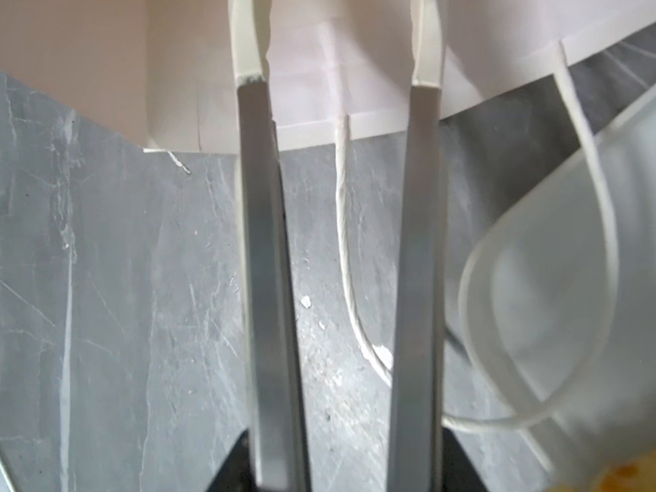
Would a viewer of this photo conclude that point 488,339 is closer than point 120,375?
Yes

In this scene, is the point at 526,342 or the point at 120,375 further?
the point at 120,375

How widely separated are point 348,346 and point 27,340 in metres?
0.180

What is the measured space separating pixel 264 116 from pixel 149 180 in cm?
14.9

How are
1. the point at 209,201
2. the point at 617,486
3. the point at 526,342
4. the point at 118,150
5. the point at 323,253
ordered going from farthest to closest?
the point at 118,150 > the point at 209,201 > the point at 323,253 > the point at 526,342 > the point at 617,486

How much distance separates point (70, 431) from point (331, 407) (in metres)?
0.141

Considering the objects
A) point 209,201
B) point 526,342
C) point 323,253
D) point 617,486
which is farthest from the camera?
point 209,201

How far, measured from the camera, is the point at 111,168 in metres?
0.230

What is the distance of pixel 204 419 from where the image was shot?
21.1 cm

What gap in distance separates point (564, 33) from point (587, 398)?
0.366 ft

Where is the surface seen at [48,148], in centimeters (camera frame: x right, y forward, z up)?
(-15.1, 24.7, 5.1)

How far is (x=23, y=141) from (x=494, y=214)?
0.828ft

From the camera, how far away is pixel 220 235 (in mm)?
207

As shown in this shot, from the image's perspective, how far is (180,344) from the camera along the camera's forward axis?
21.5 cm

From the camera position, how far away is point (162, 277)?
219 millimetres

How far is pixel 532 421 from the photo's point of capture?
150 millimetres

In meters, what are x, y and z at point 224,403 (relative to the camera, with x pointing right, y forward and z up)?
(-0.044, 0.207, -0.063)

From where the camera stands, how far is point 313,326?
19.1 centimetres

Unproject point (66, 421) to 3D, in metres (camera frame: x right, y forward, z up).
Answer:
(-0.130, 0.242, -0.081)

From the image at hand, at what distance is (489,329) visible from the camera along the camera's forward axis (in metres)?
0.161

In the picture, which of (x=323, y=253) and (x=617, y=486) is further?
(x=323, y=253)

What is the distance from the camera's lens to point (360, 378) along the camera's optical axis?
0.603ft

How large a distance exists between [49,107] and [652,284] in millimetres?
290
